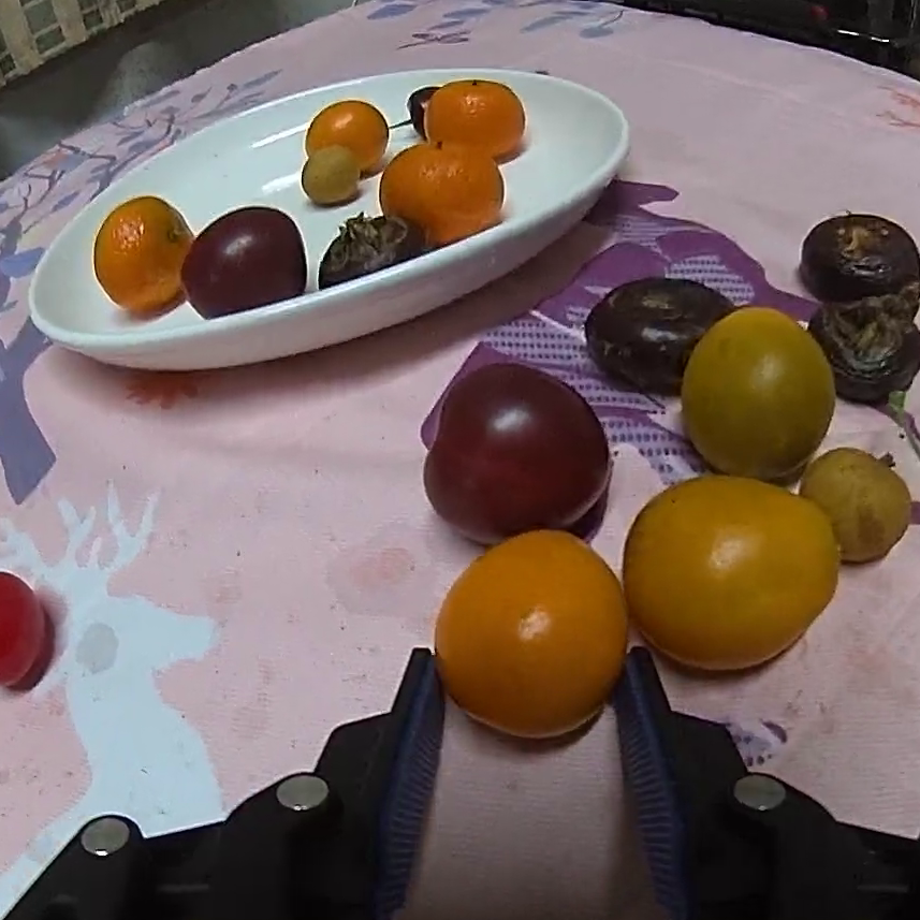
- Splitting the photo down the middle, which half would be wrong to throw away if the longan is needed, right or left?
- Right.
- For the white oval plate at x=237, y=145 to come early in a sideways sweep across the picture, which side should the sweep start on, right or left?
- Left.
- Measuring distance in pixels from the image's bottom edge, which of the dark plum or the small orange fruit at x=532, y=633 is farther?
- The dark plum.
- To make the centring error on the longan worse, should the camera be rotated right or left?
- Left.
